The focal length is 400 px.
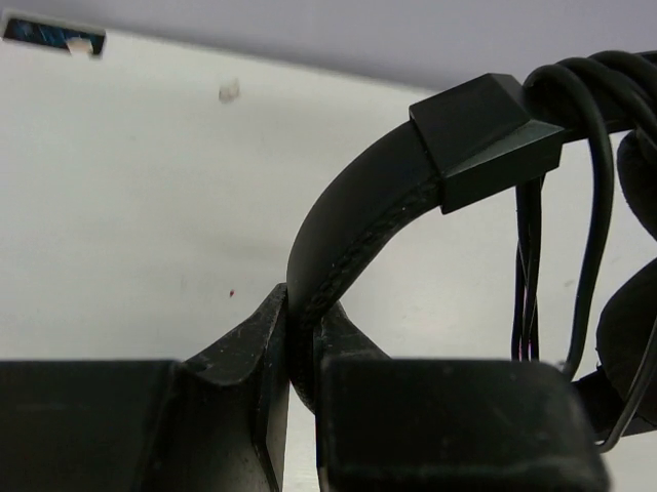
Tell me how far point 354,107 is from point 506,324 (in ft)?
1.03

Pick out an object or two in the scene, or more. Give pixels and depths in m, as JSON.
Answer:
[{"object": "thin headband", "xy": [354, 220], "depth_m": 0.093}]

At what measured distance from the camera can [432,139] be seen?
8.6 centimetres

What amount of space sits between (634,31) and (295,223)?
0.39 meters

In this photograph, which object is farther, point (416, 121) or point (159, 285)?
point (159, 285)

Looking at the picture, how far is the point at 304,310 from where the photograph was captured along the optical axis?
0.345ft

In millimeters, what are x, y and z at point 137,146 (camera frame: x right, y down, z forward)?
(-207, -117, 452)

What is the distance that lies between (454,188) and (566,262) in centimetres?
48.9

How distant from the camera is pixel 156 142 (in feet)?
1.49

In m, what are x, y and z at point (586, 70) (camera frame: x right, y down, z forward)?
(0.055, -0.038, 0.083)

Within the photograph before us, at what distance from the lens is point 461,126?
0.09 meters

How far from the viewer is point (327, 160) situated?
0.47 meters

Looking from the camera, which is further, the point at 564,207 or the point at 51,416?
the point at 564,207

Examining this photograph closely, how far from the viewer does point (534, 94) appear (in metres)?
0.09

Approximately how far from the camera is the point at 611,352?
0.16 metres

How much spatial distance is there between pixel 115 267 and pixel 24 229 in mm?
104

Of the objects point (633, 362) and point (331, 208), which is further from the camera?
point (633, 362)

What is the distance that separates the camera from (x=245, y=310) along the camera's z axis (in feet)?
1.43
